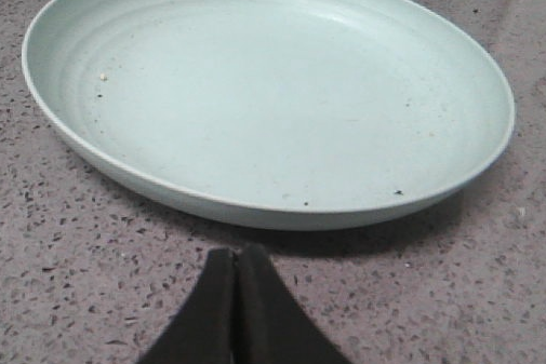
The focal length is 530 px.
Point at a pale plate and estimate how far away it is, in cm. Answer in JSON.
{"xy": [266, 90], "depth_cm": 24.4}
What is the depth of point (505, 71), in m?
0.290
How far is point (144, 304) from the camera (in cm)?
15.4
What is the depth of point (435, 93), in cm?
25.0
